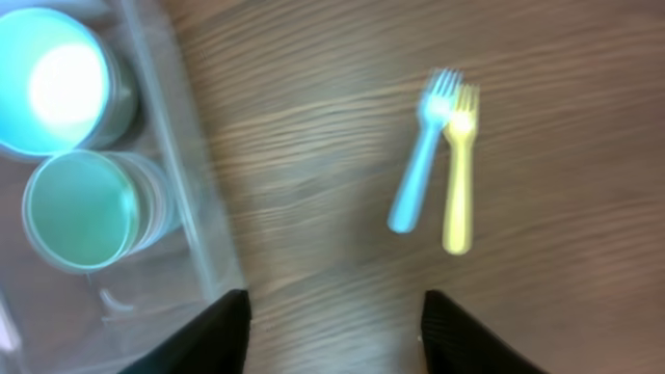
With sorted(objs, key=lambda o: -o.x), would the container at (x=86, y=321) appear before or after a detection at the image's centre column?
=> after
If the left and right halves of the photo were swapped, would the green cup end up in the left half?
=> no
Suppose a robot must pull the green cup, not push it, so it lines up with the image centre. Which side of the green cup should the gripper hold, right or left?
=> right
